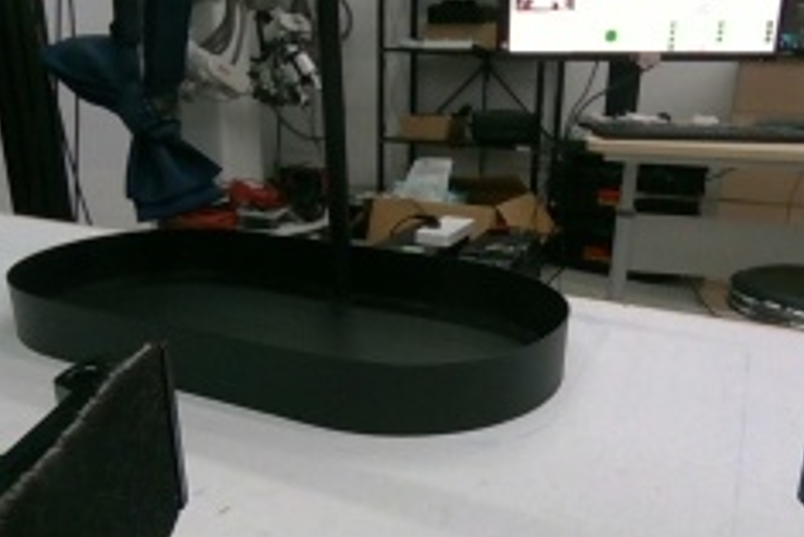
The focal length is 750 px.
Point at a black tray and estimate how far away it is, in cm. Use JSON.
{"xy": [289, 357], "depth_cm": 28.2}
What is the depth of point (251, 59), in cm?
291.4
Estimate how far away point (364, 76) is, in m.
3.23
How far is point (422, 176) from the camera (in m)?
2.75
